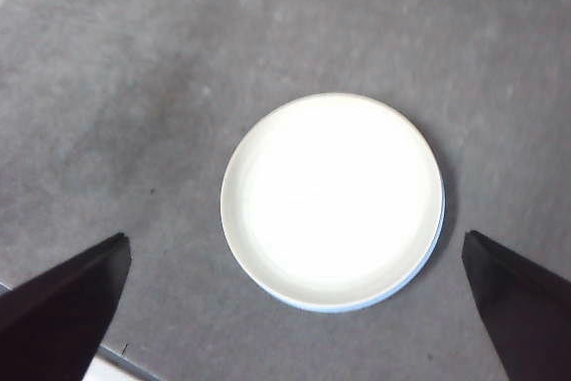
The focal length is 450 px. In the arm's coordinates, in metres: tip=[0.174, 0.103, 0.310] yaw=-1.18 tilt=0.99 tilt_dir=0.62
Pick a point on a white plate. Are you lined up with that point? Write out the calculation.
White plate: pixel (333, 194)
Going straight down, the gripper lands at: (414, 372)
Offset right in the picture ≈ -0.054 m
Offset up in the picture ≈ 0.152 m
Picture right, in the arm's axes = (cos(yaw), sin(yaw)) = (cos(-1.18), sin(-1.18)) = (0.381, -0.925)
Picture up, in the arm's axes = (-sin(yaw), cos(yaw)) = (0.925, 0.381)
Move = offset right * picture right + offset up * picture up = -0.054 * (0.381, -0.925) + 0.152 * (0.925, 0.381) = (0.120, 0.108) m
Goal = tip + move = (0.174, 0.103) + (0.120, 0.108) = (0.294, 0.211) m
Length of the move = sqrt(0.120^2 + 0.108^2) = 0.161 m
Lined up (within 0.02 m)? 0.161 >= 0.02, so no
